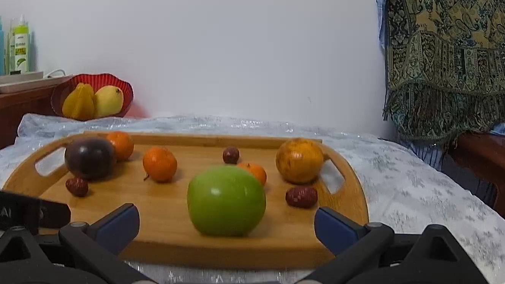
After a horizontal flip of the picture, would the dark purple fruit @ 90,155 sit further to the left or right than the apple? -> right
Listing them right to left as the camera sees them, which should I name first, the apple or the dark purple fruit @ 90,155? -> the apple
